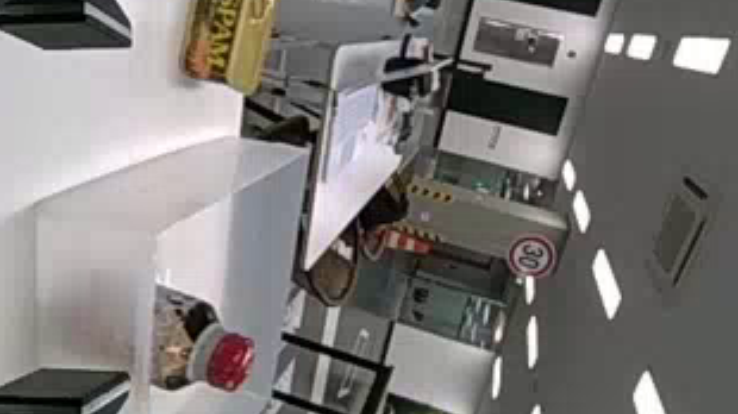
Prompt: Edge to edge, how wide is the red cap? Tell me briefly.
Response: 0.029 metres, roughly.

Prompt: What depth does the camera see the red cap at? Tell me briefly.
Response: Roughly 0.345 metres from the viewpoint.

